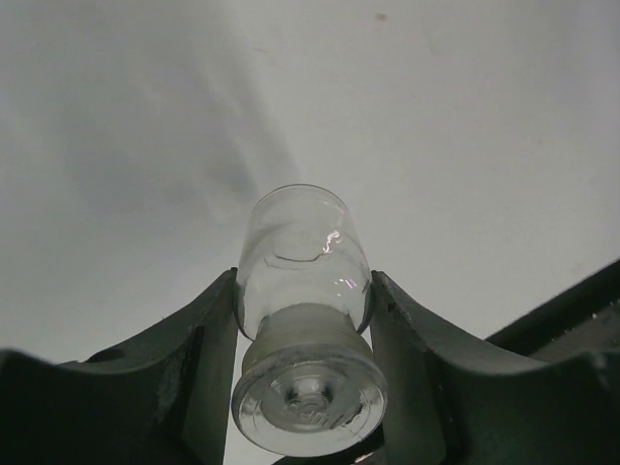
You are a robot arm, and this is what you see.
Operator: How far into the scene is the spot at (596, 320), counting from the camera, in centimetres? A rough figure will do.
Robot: 35cm
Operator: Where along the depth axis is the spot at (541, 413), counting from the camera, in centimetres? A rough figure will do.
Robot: 4cm
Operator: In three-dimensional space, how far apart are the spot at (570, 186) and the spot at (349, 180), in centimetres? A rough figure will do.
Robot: 18cm
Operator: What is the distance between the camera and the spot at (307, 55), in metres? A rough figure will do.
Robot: 0.21m
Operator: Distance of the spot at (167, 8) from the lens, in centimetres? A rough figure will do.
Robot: 18cm
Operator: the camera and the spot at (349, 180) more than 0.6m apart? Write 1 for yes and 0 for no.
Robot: 0
